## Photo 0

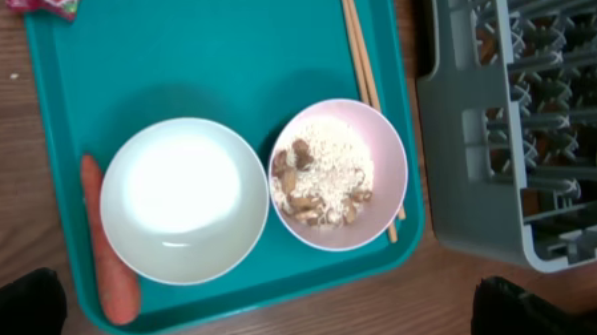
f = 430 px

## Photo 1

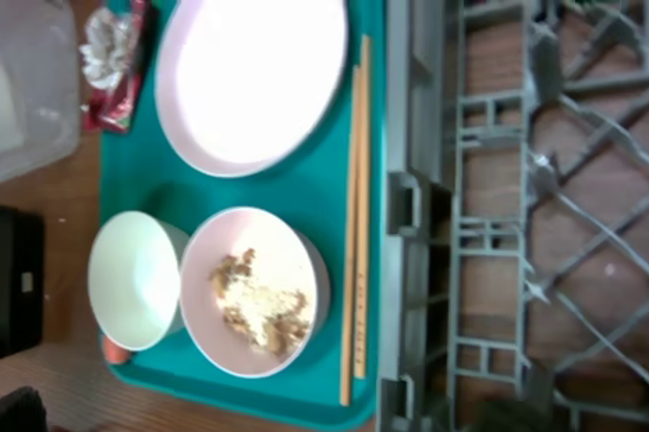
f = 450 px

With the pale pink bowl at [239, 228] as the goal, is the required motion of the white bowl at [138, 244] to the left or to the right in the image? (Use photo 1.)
right
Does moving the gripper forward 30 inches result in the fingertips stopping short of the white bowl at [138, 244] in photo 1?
no
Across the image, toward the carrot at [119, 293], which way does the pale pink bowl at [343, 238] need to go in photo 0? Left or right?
left
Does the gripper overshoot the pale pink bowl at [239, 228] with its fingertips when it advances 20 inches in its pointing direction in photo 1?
yes
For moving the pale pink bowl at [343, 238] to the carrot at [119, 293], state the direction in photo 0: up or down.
down
